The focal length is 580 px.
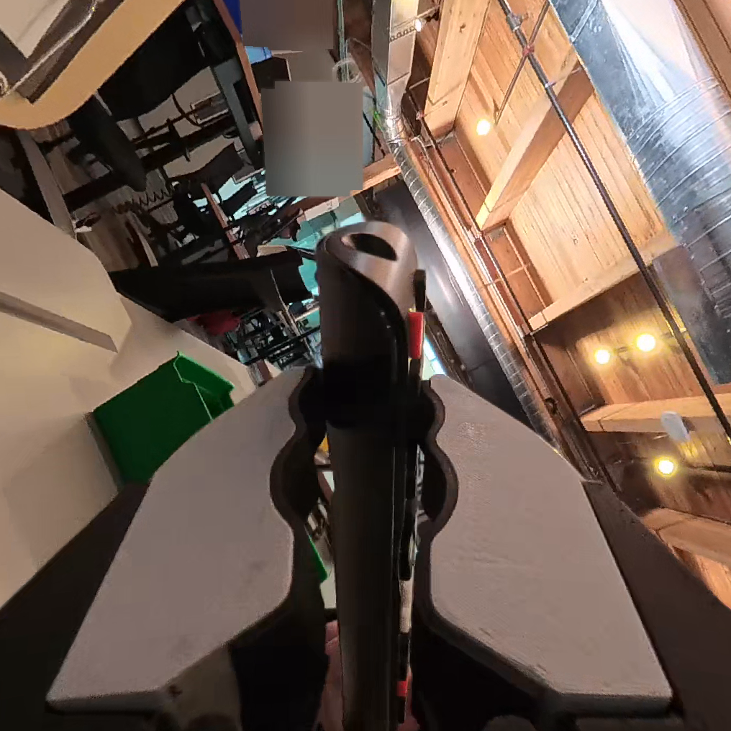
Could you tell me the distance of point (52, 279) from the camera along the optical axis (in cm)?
64.6

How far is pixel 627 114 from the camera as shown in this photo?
103.75 inches

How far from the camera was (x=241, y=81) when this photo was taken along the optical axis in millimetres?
2518

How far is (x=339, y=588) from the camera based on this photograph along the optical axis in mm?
148

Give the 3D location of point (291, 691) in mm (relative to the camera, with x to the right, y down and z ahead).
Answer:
(-10, 42, 70)

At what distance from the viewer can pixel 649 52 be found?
8.044ft

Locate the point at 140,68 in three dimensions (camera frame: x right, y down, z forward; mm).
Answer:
(-1027, -1326, 2805)

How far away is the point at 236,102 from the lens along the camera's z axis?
260.5cm

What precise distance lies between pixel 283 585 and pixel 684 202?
2889mm

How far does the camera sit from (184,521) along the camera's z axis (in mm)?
84

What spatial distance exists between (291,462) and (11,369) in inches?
17.54

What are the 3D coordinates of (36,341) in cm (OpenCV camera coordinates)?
(-29.4, -1.7, 52.5)

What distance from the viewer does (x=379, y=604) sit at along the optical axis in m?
0.143

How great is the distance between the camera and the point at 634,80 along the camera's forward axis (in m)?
2.517
